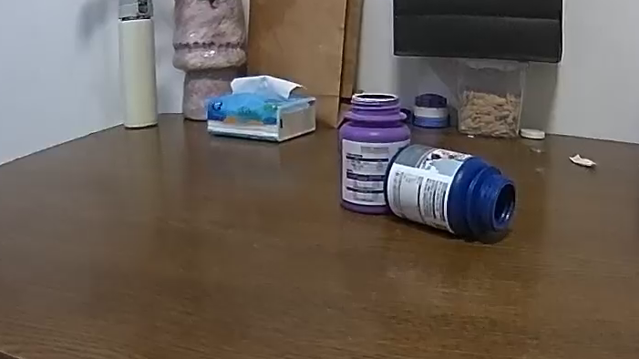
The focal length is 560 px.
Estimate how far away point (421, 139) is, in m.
0.817
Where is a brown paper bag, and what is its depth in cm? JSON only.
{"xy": [299, 6], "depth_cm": 88.9}
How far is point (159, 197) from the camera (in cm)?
53.8
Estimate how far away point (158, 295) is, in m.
0.346
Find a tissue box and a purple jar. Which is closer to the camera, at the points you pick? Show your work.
Tissue box: at (263, 109), depth ≈ 76.8 cm
Purple jar: at (375, 130), depth ≈ 46.7 cm
Comparison: 46.7 < 76.8
Closer to the camera: purple jar
